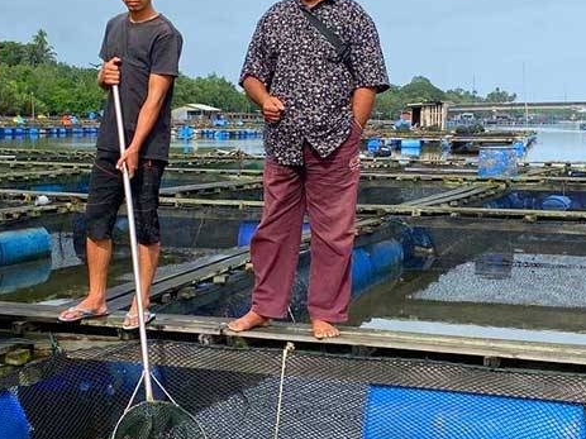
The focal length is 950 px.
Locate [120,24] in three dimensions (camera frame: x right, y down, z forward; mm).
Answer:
(-1040, -1178, 5714)

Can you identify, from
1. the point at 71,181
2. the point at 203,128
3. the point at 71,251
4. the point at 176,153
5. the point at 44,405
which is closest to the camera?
the point at 44,405

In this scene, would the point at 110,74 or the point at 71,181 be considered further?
the point at 71,181

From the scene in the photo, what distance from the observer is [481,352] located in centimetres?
539

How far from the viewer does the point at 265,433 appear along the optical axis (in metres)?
5.37

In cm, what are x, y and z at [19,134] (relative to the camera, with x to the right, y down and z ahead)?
(-1870, -580, 6461)

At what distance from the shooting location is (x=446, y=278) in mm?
11944

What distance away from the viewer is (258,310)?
231 inches

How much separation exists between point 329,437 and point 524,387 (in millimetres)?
1102

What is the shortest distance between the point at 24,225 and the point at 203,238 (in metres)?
2.39

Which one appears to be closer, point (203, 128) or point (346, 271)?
point (346, 271)

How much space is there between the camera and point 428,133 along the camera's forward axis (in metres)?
63.4

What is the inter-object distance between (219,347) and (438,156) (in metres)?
47.9

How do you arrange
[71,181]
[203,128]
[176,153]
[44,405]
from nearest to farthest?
[44,405], [71,181], [176,153], [203,128]

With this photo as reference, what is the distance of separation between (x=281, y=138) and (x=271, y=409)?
156 cm

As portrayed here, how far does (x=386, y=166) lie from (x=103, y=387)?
67.4 ft

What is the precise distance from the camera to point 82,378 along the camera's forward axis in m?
5.69

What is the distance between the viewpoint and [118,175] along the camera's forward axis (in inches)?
227

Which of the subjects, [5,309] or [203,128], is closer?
[5,309]

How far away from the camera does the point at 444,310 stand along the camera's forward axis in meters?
11.3

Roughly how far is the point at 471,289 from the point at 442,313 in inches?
25.7

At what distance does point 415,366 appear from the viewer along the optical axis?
207 inches

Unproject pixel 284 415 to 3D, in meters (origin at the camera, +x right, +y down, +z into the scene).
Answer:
(-0.05, 1.12, 5.37)
